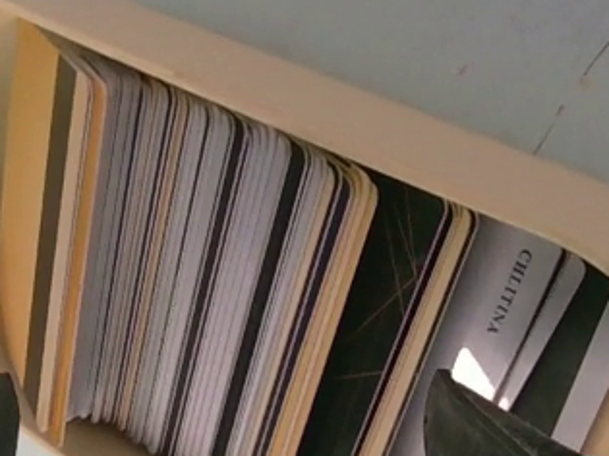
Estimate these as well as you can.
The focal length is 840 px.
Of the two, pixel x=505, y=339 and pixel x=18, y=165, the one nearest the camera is pixel x=505, y=339.
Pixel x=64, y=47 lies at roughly 17.2 cm from the camera.
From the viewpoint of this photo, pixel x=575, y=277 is 15.3 cm away.
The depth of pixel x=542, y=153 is 16.6 cm.
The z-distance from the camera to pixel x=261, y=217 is 16.1 cm.
